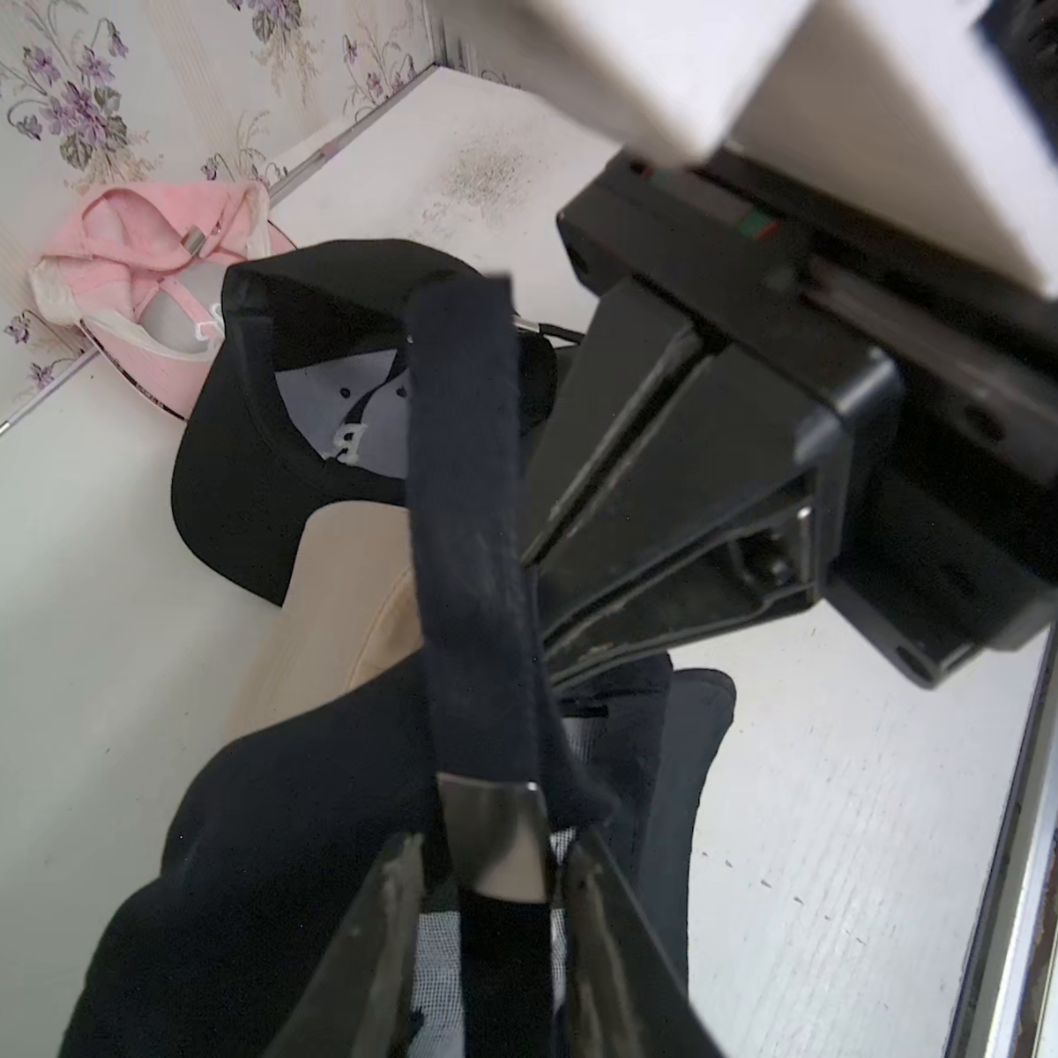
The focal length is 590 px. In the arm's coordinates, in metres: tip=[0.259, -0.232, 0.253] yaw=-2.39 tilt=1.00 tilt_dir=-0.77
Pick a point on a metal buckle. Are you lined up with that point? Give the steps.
Metal buckle: at (492, 839)
Where the gripper would land if lowered straight down: (493, 857)
Offset right in the image ~ 0.000 m
Offset up in the image ~ 0.001 m
Image right, in the arm's axes = (cos(yaw), sin(yaw)) = (cos(-2.39), sin(-2.39)) = (-0.731, -0.683)
Image up, in the arm's axes = (-sin(yaw), cos(yaw)) = (0.683, -0.731)
Move = offset right * image right + offset up * image up = 0.000 * (-0.731, -0.683) + 0.001 * (0.683, -0.731) = (0.001, -0.001) m
New position = tip + move = (0.259, -0.232) + (0.001, -0.001) = (0.260, -0.233) m
Length of the move = sqrt(0.001**2 + (-0.001)**2) = 0.001 m
Lined up (within 0.02 m)? 0.001 < 0.02, so yes
